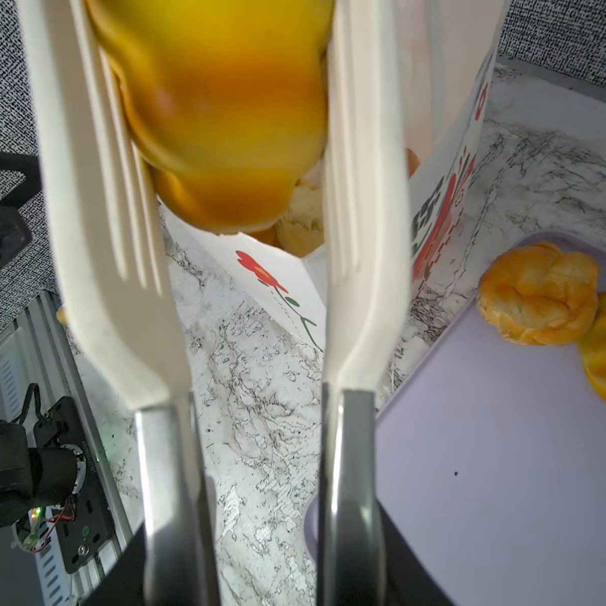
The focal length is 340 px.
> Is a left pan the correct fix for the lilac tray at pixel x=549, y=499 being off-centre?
no
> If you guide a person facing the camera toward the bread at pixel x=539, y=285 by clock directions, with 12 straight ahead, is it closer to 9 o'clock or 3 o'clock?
9 o'clock
